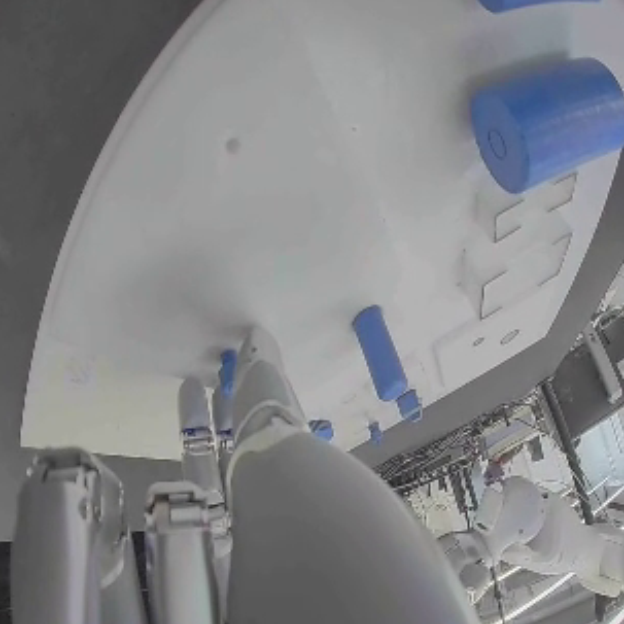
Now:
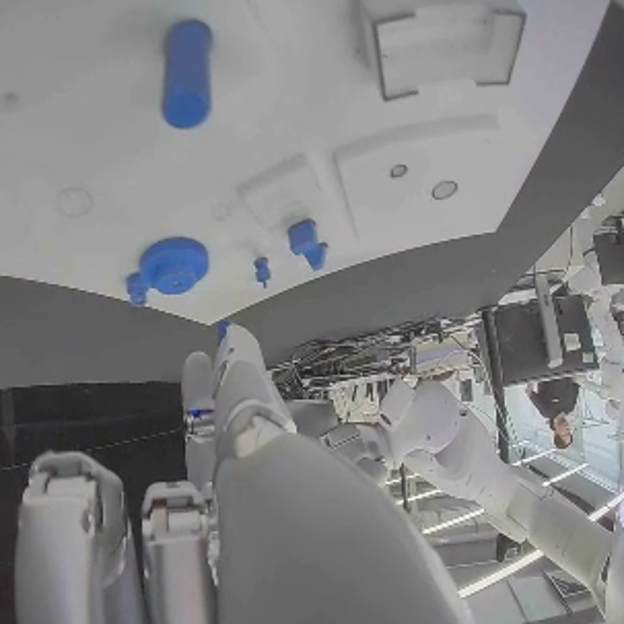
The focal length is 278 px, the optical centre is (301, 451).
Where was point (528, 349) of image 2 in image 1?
[587, 391]
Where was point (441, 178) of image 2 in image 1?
[508, 331]
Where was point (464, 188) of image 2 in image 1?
[523, 330]
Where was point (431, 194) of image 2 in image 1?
[500, 342]
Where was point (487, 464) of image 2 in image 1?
[574, 535]
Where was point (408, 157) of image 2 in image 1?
[485, 331]
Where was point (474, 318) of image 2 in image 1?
[534, 392]
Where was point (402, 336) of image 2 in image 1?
[472, 430]
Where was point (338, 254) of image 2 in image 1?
[428, 400]
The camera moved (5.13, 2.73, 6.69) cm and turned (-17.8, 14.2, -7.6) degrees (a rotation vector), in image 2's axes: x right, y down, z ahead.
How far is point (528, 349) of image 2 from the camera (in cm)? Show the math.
In image 1: (587, 391)
Lens distortion: too large to triangulate
Depth ~ 104.2 cm
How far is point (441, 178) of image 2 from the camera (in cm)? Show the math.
In image 1: (508, 331)
Lens distortion: too large to triangulate
Depth ~ 15.6 cm
